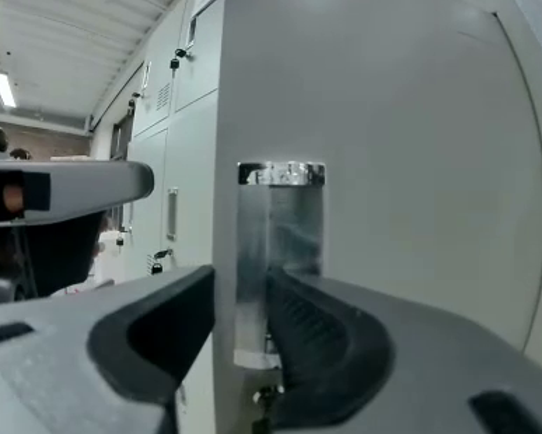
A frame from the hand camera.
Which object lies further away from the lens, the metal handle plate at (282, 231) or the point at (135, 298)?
The metal handle plate at (282, 231)
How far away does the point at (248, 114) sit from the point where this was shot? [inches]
4.2 in
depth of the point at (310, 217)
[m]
0.112 m
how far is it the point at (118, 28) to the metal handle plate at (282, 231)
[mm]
2562 mm
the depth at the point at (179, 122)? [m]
0.390 m
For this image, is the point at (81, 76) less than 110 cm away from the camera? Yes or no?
No
